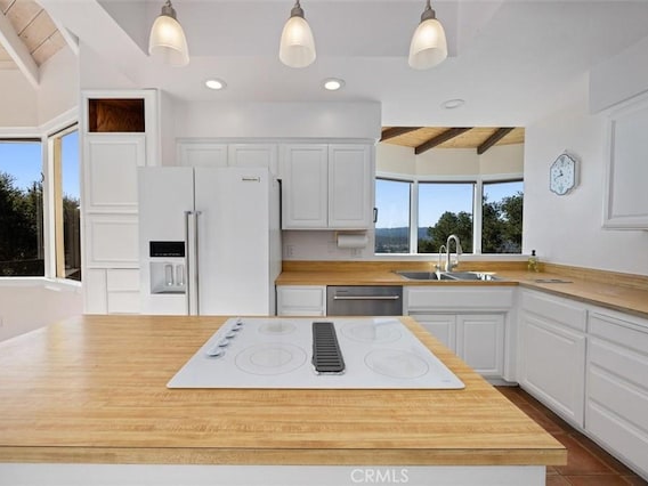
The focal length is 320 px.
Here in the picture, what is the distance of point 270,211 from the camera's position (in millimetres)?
2491

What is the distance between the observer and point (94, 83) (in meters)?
2.60

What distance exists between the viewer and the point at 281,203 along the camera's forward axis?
301cm

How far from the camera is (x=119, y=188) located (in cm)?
264

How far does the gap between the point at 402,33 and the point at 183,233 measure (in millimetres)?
2060

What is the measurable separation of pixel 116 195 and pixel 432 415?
9.43ft

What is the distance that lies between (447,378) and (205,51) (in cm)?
241

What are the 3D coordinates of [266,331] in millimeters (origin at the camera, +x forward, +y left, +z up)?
(1292, 235, -357)

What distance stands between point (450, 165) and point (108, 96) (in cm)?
548

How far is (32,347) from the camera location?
1.08 metres

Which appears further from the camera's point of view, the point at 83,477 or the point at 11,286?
the point at 11,286

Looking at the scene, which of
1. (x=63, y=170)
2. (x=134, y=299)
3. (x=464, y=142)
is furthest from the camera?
(x=464, y=142)

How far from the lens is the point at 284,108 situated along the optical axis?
2999 millimetres

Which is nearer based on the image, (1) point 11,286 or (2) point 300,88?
(2) point 300,88

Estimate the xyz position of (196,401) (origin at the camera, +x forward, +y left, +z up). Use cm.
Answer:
(76, 31, -38)

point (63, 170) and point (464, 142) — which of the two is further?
point (464, 142)

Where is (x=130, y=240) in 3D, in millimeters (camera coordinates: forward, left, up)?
(2653, 1640, 23)

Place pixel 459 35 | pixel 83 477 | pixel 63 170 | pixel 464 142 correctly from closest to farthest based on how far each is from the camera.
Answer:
pixel 83 477
pixel 459 35
pixel 63 170
pixel 464 142

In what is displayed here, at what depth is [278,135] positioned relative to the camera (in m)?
3.00

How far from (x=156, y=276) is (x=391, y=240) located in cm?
416

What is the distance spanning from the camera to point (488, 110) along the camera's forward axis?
312 centimetres

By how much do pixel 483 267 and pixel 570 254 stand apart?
0.71 m

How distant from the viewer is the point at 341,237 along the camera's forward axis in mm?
3174
